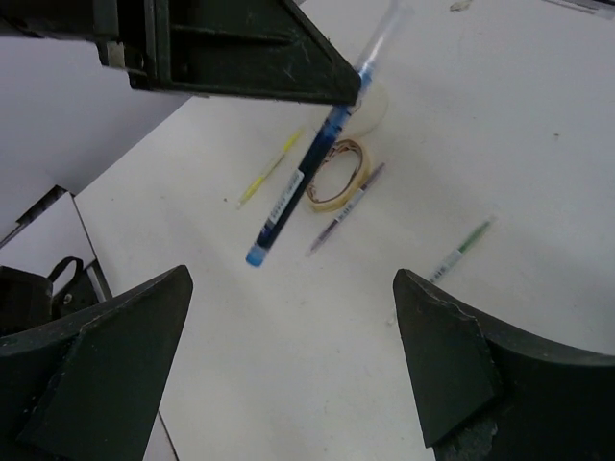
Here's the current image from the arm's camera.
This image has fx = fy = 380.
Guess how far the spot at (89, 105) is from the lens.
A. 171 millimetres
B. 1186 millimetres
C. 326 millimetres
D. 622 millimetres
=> D. 622 millimetres
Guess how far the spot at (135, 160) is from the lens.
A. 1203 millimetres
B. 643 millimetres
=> B. 643 millimetres
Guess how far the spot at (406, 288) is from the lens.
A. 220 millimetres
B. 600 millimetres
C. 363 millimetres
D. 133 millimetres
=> D. 133 millimetres
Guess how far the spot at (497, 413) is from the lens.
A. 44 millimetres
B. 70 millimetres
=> B. 70 millimetres
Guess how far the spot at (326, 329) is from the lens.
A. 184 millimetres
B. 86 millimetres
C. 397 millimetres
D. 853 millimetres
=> C. 397 millimetres
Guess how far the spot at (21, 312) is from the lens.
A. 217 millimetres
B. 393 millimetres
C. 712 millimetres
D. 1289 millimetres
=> B. 393 millimetres
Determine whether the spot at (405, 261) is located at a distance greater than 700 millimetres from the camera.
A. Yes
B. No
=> B. No
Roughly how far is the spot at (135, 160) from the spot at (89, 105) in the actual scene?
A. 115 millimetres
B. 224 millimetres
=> A. 115 millimetres
